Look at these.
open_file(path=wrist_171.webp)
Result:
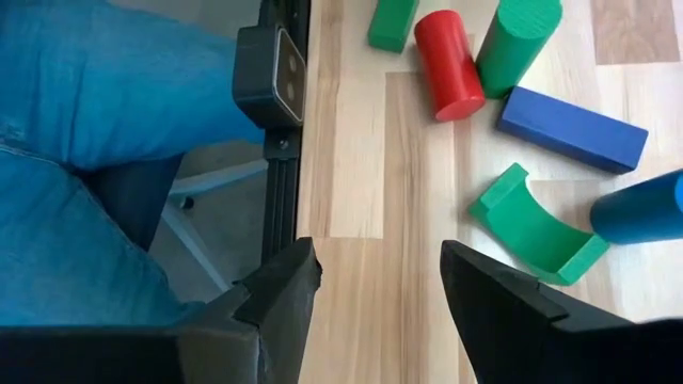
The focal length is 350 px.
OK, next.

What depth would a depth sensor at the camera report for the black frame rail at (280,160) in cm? 22.8 cm
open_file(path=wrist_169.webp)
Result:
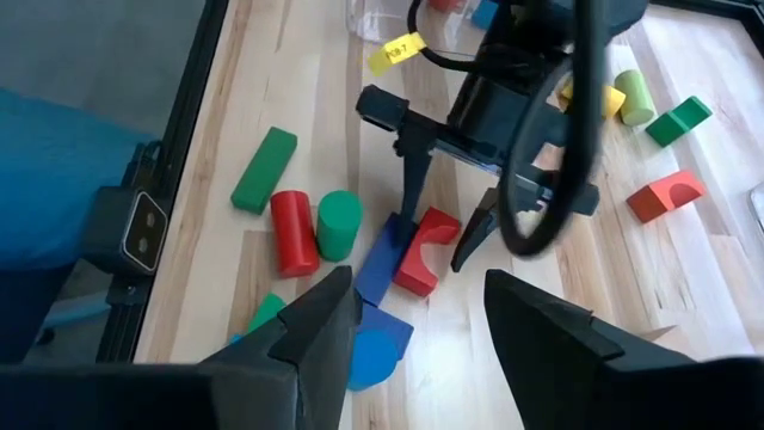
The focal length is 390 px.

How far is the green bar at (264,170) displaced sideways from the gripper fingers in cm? 11.0 cm left
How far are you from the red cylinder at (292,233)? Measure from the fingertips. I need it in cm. 18.5 cm
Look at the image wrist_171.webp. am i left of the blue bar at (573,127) Yes
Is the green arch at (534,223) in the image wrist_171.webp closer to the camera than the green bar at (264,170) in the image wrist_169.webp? Yes
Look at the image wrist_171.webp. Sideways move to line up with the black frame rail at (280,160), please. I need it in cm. 5.5 cm left
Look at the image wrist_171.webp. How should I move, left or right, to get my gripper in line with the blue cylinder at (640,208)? Right
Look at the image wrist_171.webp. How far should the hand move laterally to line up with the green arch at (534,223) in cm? 9.1 cm right
